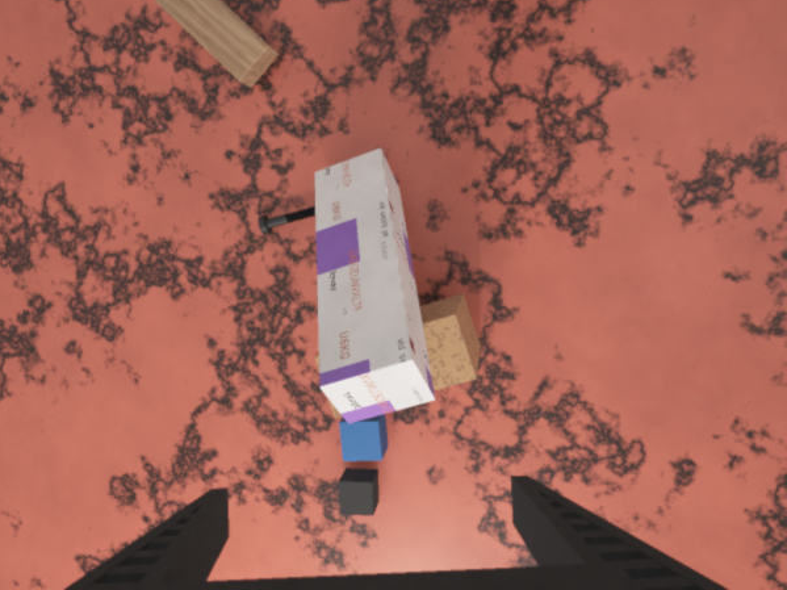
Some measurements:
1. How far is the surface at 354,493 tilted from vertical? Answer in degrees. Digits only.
90
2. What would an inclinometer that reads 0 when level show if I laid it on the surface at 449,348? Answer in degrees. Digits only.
0
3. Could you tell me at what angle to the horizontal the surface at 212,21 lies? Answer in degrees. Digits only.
0
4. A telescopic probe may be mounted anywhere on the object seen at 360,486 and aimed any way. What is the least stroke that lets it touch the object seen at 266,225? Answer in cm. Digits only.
20.4
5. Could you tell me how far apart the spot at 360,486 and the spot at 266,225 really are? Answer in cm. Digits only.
22.0
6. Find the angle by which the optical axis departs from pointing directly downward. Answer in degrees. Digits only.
11
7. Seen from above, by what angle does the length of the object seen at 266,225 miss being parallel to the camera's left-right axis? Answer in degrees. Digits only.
15
